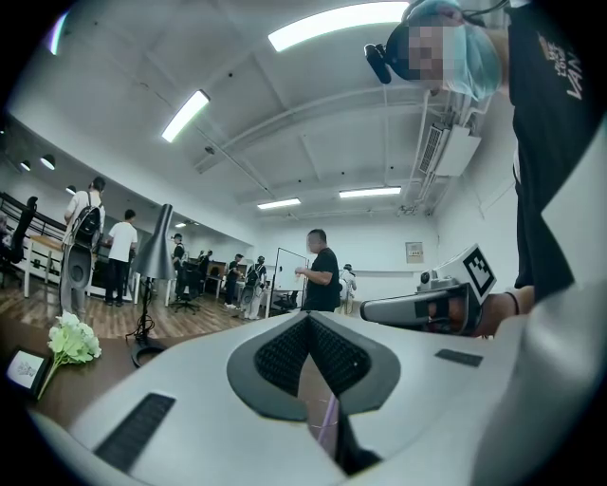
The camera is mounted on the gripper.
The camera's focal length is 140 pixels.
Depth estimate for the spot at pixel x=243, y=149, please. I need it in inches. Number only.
100.0
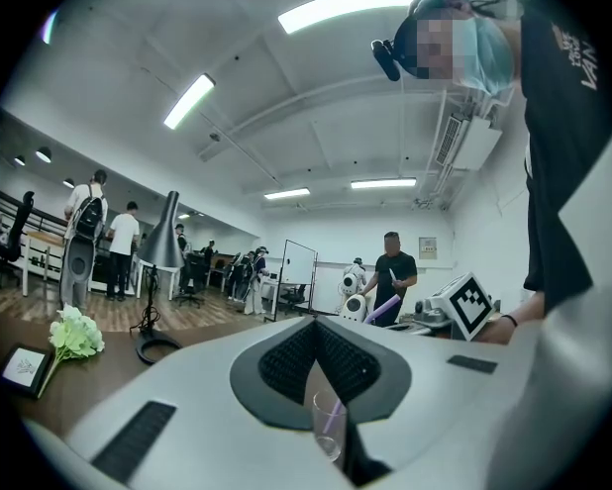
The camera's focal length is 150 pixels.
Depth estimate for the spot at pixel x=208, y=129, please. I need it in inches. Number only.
92.9
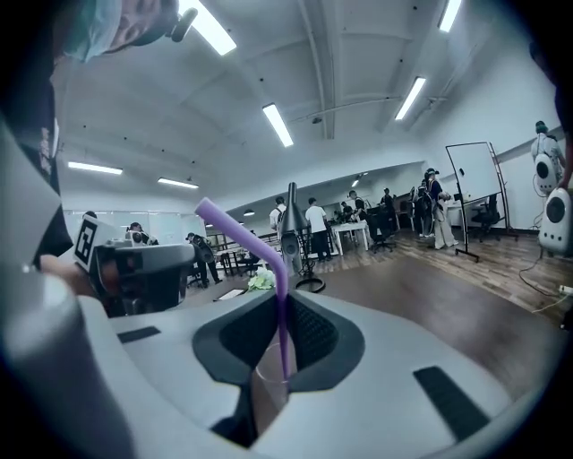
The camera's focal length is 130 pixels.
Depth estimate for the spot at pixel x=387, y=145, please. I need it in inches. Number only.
125.7
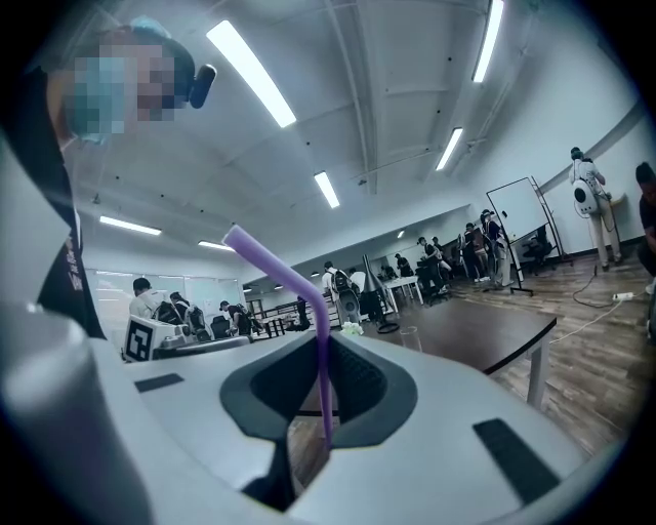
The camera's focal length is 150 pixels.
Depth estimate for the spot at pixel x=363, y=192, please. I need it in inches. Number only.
176.3
